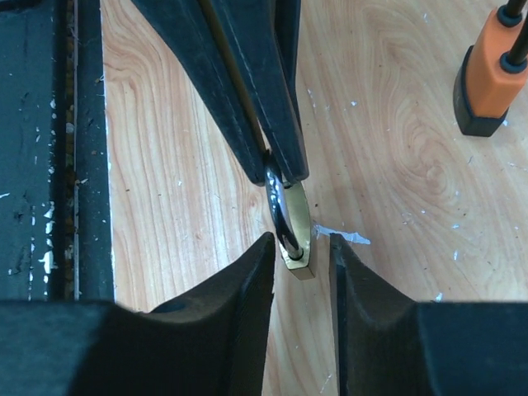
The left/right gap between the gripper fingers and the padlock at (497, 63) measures 8.2 centimetres right.
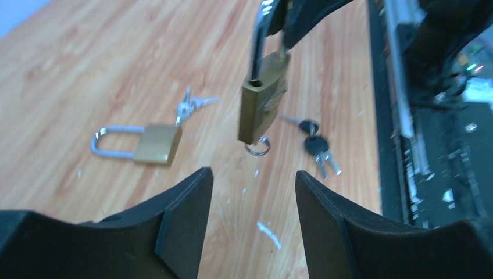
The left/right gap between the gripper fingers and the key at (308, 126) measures 7.2 centimetres right.
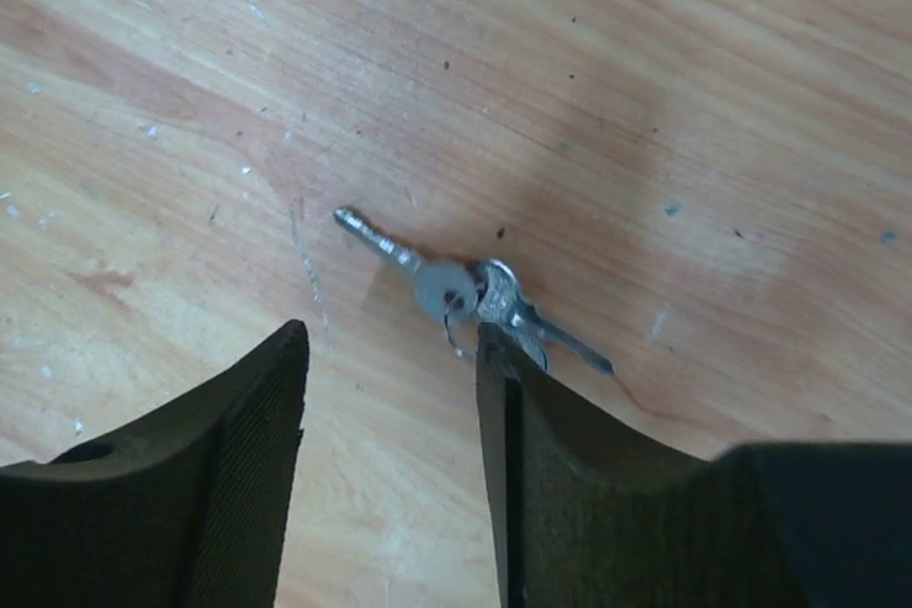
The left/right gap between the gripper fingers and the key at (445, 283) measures 1.3 centimetres right.
